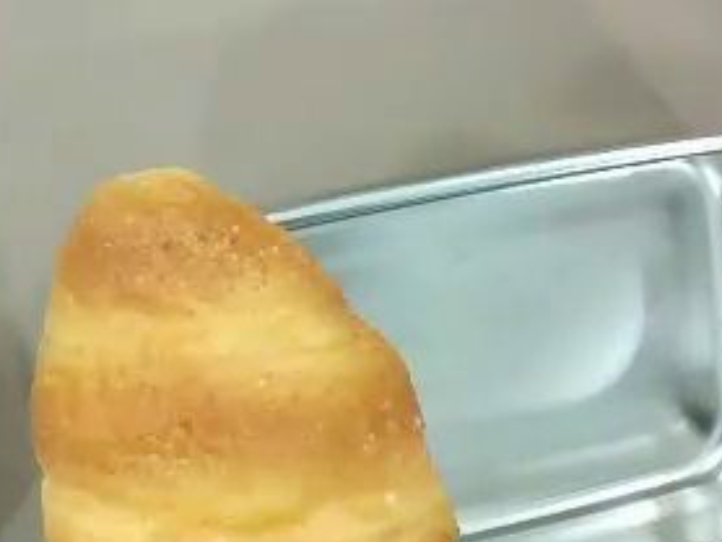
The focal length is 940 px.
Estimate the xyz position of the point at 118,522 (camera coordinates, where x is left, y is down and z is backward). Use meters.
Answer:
(0.026, 0.027, -0.098)

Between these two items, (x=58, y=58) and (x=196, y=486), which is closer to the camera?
(x=196, y=486)

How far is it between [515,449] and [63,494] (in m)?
0.202

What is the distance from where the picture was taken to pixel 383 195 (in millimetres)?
211

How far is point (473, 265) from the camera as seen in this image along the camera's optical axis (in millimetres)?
270

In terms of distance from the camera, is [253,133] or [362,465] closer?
[362,465]

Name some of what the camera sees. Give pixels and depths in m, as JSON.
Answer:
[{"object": "golden-brown ridged bread roll", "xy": [235, 540], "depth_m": 0.096}]

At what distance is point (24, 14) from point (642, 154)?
0.535ft

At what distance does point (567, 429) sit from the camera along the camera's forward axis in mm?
286

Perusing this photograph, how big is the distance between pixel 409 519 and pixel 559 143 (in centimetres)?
18.2

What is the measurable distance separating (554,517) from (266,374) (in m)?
0.208

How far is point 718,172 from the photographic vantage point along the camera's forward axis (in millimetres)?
270

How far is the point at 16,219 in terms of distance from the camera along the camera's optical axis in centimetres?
25.0

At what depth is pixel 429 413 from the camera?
0.914 feet

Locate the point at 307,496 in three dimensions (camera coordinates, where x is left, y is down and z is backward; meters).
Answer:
(0.006, 0.024, -0.100)

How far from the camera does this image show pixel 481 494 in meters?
0.285

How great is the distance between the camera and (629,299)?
11.01 inches

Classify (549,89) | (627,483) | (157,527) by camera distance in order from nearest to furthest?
(157,527) < (549,89) < (627,483)
